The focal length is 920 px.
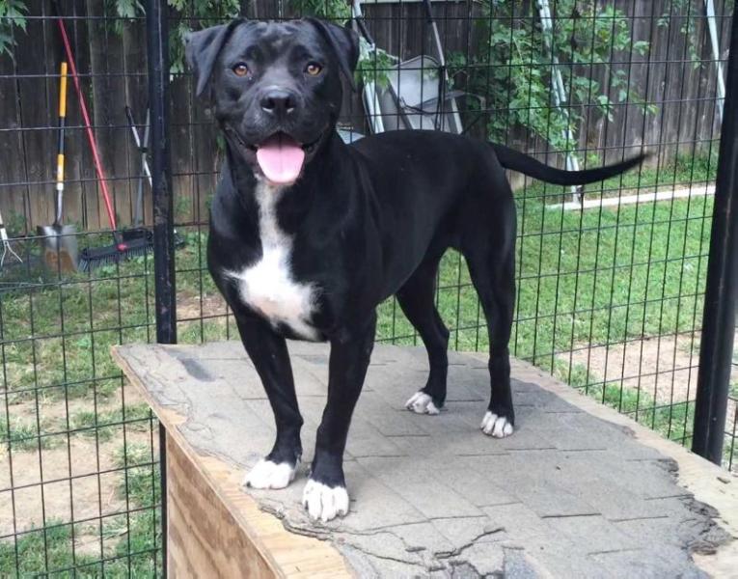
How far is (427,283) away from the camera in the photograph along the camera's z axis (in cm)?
299

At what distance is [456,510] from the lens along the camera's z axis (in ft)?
7.02

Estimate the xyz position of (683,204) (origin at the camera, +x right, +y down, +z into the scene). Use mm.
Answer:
(2527, -686, 7367)

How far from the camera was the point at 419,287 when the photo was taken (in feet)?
9.79

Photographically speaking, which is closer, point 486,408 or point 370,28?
point 486,408

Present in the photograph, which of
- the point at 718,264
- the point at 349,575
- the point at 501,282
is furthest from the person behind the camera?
the point at 718,264

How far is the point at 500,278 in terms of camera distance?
107 inches

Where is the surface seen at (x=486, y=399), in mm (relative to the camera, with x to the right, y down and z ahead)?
(391, 364, 3049)

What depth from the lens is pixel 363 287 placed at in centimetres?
210

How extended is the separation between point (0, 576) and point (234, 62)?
6.88ft

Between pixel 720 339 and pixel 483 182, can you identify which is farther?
pixel 720 339

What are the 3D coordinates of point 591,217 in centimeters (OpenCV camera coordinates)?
(165, -53, 678)

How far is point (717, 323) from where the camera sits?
3279 millimetres

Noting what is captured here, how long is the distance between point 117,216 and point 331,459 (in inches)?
102

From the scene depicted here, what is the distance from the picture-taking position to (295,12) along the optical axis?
5.20m

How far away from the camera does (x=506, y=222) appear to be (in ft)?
8.96

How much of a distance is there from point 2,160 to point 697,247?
15.7ft

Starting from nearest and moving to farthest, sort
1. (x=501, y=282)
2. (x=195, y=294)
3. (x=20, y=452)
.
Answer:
(x=501, y=282)
(x=20, y=452)
(x=195, y=294)

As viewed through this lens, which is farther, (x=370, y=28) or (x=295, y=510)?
(x=370, y=28)

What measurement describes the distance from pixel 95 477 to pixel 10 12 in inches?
94.6

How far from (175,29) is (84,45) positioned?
2.08ft

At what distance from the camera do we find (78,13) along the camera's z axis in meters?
5.14

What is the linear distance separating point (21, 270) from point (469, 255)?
2750 mm
